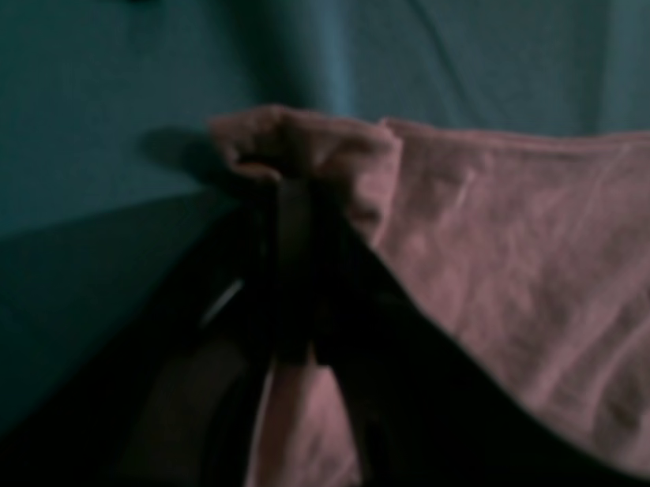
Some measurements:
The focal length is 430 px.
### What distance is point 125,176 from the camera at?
I'd estimate 107 mm.

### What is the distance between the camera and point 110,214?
Roughly 106 mm.

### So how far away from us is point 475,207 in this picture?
About 143 mm from the camera.

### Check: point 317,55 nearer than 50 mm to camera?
No.

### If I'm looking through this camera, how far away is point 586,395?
163 mm.

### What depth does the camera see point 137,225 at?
109 mm.

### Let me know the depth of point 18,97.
I'd say 97 mm.

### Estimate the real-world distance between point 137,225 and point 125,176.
About 13 mm apart.

